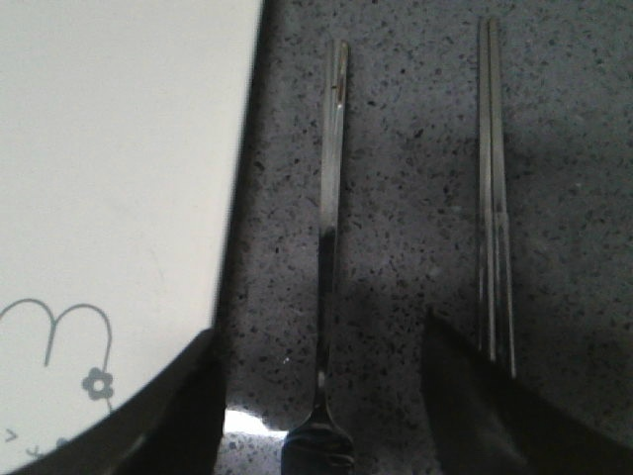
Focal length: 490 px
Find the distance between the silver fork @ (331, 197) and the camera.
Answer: I'd estimate 7.1 in.
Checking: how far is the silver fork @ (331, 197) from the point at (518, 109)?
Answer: roughly 3.0 in
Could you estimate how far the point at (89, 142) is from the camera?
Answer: I'd estimate 7.6 in.
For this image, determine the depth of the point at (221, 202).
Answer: Roughly 7.0 in from the viewpoint.
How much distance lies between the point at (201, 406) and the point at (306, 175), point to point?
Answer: Roughly 4.3 in in a straight line.
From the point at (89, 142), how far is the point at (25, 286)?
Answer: I'd say 2.4 in.
